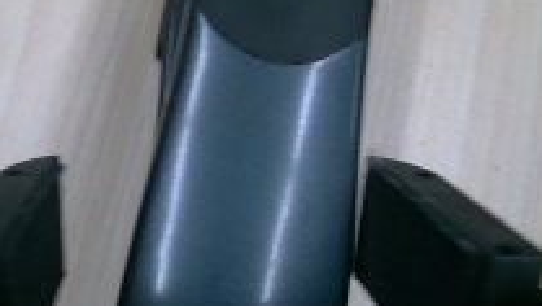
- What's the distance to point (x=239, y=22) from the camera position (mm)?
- 99 millimetres
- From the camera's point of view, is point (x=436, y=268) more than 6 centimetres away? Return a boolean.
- true
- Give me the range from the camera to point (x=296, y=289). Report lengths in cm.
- 8.9 centimetres
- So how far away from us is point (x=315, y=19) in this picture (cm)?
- 10.2 centimetres
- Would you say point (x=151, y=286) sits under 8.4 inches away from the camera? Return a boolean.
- true
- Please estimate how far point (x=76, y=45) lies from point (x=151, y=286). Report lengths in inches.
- 4.5 inches
